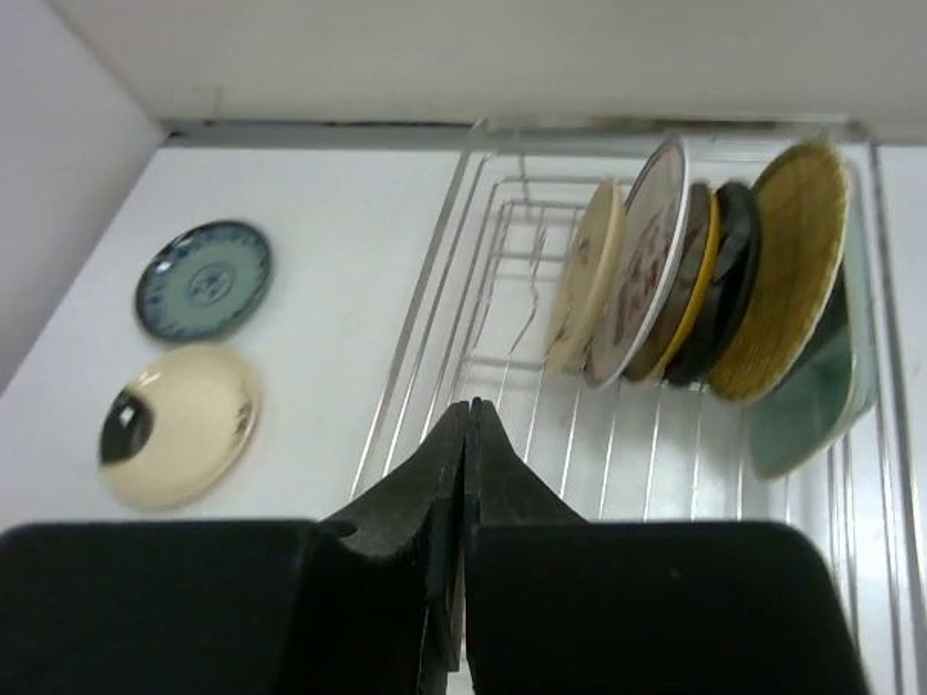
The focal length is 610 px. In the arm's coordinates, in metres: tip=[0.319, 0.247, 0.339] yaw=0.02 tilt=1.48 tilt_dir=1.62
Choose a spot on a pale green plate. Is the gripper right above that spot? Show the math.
Pale green plate: at (820, 398)
Where the gripper would land: (598, 625)
Error right in the picture ≈ 0.139 m
Error up in the picture ≈ 0.086 m
Picture right, in the arm's axes = (cos(yaw), sin(yaw)) = (cos(0.02), sin(0.02)) = (1.000, 0.020)
Picture up, in the arm's axes = (-sin(yaw), cos(yaw)) = (-0.020, 1.000)
Move = error right × picture right + error up × picture up = 0.139 × (1.000, 0.020) + 0.086 × (-0.020, 1.000) = (0.137, 0.089) m
New position = tip + move = (0.319, 0.247) + (0.137, 0.089) = (0.456, 0.336) m
Length of the move = √(0.137² + 0.089²) = 0.163 m
Lined up (within 0.02 m)? 0.163 ≥ 0.02, so no
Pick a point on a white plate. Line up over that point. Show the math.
White plate: at (651, 250)
Where the gripper would land: (598, 625)
Error right in the picture ≈ 0.067 m
Error up in the picture ≈ 0.189 m
Picture right, in the arm's axes = (cos(yaw), sin(yaw)) = (cos(0.02), sin(0.02)) = (1.000, 0.020)
Picture up, in the arm's axes = (-sin(yaw), cos(yaw)) = (-0.020, 1.000)
Move = error right × picture right + error up × picture up = 0.067 × (1.000, 0.020) + 0.189 × (-0.020, 1.000) = (0.063, 0.190) m
New position = tip + move = (0.319, 0.247) + (0.063, 0.190) = (0.382, 0.437) m
Length of the move = √(0.063² + 0.190²) = 0.200 m
Lined up to begin with (within 0.02 m)? 0.200 ≥ 0.02, so no
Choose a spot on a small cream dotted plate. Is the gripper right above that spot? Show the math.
Small cream dotted plate: at (586, 282)
Where the gripper would land: (598, 625)
Error right in the picture ≈ 0.023 m
Error up in the picture ≈ 0.194 m
Picture right, in the arm's axes = (cos(yaw), sin(yaw)) = (cos(0.02), sin(0.02)) = (1.000, 0.020)
Picture up, in the arm's axes = (-sin(yaw), cos(yaw)) = (-0.020, 1.000)
Move = error right × picture right + error up × picture up = 0.023 × (1.000, 0.020) + 0.194 × (-0.020, 1.000) = (0.019, 0.194) m
New position = tip + move = (0.319, 0.247) + (0.019, 0.194) = (0.338, 0.441) m
Length of the move = √(0.019² + 0.194²) = 0.195 m
Lined up (within 0.02 m)? 0.195 ≥ 0.02, so no
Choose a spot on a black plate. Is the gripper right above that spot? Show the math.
Black plate: at (739, 274)
Where the gripper would land: (598, 625)
Error right in the picture ≈ 0.114 m
Error up in the picture ≈ 0.166 m
Picture right, in the arm's axes = (cos(yaw), sin(yaw)) = (cos(0.02), sin(0.02)) = (1.000, 0.020)
Picture up, in the arm's axes = (-sin(yaw), cos(yaw)) = (-0.020, 1.000)
Move = error right × picture right + error up × picture up = 0.114 × (1.000, 0.020) + 0.166 × (-0.020, 1.000) = (0.111, 0.168) m
New position = tip + move = (0.319, 0.247) + (0.111, 0.168) = (0.430, 0.415) m
Length of the move = √(0.111² + 0.168²) = 0.201 m
Lined up (within 0.02 m)? 0.201 ≥ 0.02, so no
